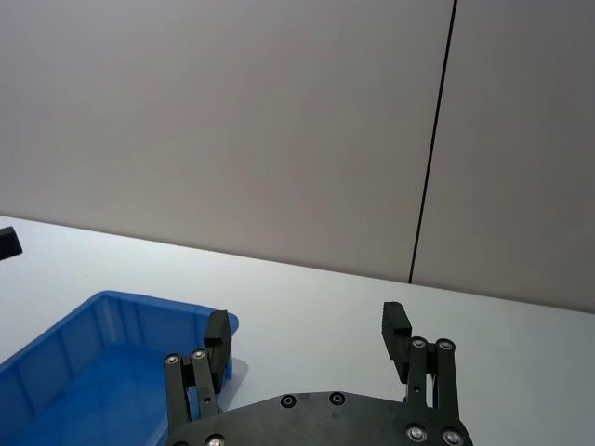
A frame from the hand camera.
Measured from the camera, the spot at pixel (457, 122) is 48.2 centimeters away.
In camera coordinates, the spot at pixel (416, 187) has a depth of 53.2 centimeters.
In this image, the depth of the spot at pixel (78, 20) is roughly 56.8 centimeters.
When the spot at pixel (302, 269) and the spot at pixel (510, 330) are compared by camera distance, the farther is the spot at pixel (302, 269).
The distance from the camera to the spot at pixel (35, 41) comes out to 60.7 centimeters.
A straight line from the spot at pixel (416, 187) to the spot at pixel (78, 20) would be 58.1 centimeters long.
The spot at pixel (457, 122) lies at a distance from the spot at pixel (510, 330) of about 28.4 centimeters.
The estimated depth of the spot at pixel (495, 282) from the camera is 55.2 centimeters.
